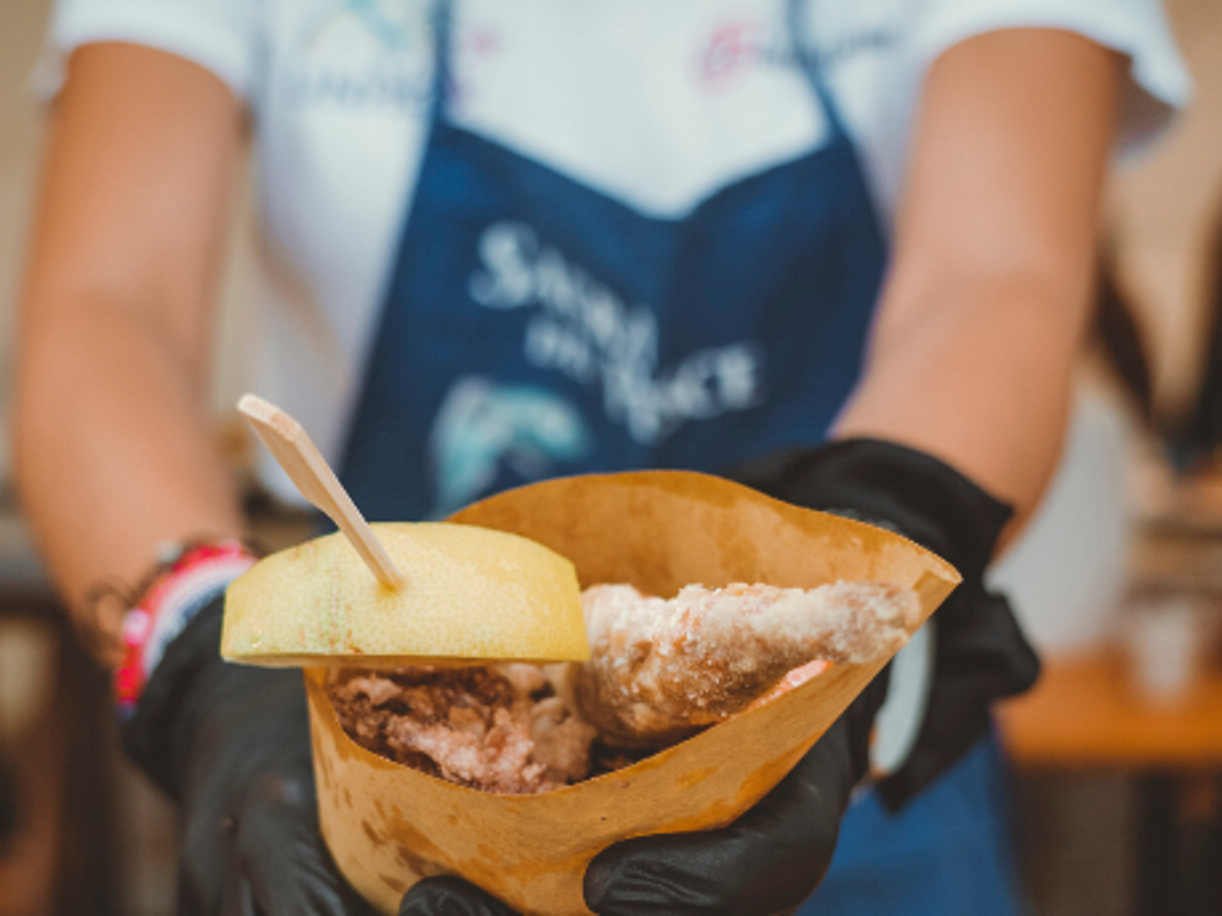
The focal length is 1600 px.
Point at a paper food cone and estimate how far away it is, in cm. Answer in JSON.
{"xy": [658, 786], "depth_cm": 30.1}
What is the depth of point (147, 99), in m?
0.553
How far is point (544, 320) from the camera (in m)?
0.643
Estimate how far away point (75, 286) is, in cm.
54.0
